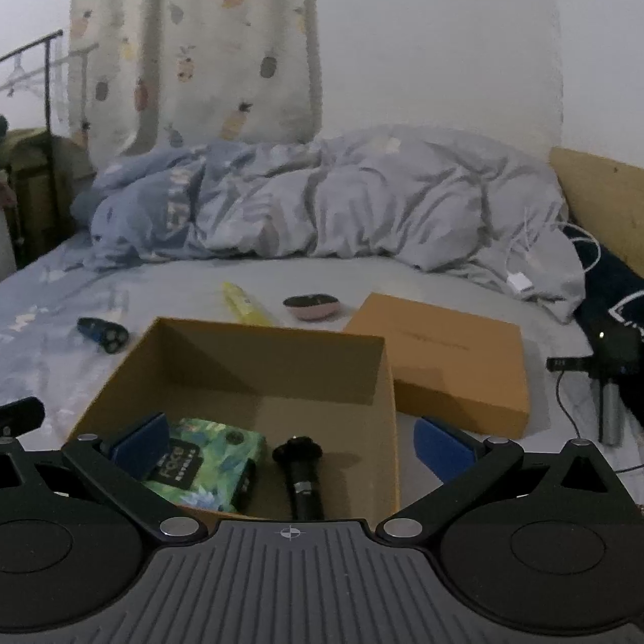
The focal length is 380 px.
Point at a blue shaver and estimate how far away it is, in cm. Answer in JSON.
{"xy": [103, 335], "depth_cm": 60.8}
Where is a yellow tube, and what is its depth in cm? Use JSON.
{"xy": [245, 302], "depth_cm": 70.5}
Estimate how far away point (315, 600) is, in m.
0.04
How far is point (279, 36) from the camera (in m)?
1.17
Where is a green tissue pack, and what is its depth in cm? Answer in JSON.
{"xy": [215, 467], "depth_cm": 35.6}
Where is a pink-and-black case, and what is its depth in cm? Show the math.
Position in the image: (311, 306)
Edge pixels: (287, 310), (341, 304)
Size in pixels = √((341 − 287)² + (310 − 304)²) = 54 px
Real size ≈ 10.4 cm
Depth = focal length × real size ÷ size in pixels = 380 × 10.4 ÷ 54 = 73.2 cm
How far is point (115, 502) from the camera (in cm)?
6.1
